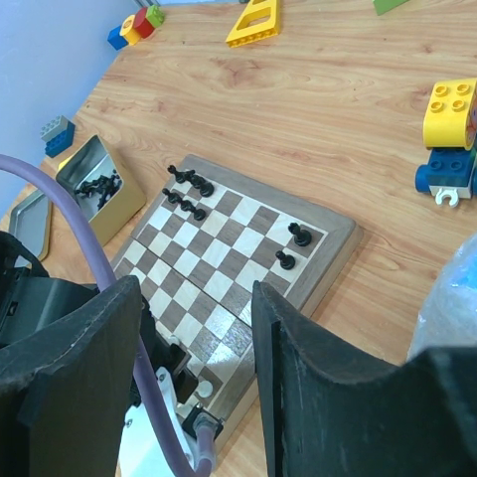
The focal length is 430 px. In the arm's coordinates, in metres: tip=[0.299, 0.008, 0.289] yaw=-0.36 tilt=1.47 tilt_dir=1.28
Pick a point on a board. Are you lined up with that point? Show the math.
Board: pixel (196, 260)
Spot straight below the gripper: (382, 414)
Error right in the image ≈ -0.172 m
Error up in the image ≈ 0.185 m
Image right, in the arm's axes = (cos(yaw), sin(yaw)) = (cos(-0.36), sin(-0.36)) = (0.936, -0.352)
Image up, in the arm's axes = (-sin(yaw), cos(yaw)) = (0.352, 0.936)
Move = error right × image right + error up × image up = -0.172 × (0.936, -0.352) + 0.185 × (0.352, 0.936) = (-0.096, 0.234) m
New position = tip + move = (0.299, 0.008) + (-0.096, 0.234) = (0.203, 0.242) m
Distance to move = √((-0.096)² + 0.234²) = 0.253 m
Lined up (within 0.02 m)? 0.253 ≥ 0.02, so no
